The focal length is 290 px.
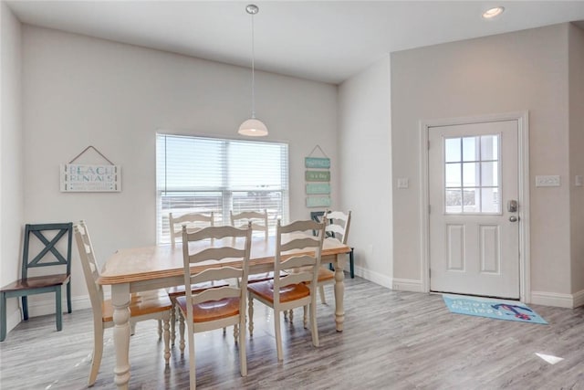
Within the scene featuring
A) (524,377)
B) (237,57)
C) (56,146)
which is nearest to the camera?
(524,377)

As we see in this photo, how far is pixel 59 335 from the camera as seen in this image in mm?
2521

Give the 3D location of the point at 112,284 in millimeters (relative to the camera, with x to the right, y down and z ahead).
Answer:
(-1038, 518, 1690)

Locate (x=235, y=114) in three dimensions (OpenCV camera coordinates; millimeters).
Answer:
(-743, -1063, 3867)

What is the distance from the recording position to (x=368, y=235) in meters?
4.10

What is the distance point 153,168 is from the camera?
3402 millimetres

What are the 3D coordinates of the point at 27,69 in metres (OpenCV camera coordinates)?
(-2.60, -1.23, 2.88)

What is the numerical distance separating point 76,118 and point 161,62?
112 cm

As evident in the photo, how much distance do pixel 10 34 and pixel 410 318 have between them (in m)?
4.53

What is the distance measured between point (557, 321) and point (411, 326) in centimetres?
136

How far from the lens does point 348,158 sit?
4465 millimetres

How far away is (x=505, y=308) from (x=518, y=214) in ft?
3.29

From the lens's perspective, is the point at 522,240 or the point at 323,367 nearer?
the point at 323,367

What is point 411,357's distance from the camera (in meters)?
2.16

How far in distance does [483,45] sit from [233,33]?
2756 mm

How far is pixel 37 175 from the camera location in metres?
2.92

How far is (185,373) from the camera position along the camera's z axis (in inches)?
78.9

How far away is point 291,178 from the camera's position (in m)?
4.28

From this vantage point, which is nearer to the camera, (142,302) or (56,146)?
(142,302)

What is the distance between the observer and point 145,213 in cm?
336

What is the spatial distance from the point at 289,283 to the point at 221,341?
84 centimetres

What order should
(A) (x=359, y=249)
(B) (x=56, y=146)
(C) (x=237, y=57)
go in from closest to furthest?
1. (B) (x=56, y=146)
2. (C) (x=237, y=57)
3. (A) (x=359, y=249)

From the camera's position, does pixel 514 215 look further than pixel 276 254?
Yes
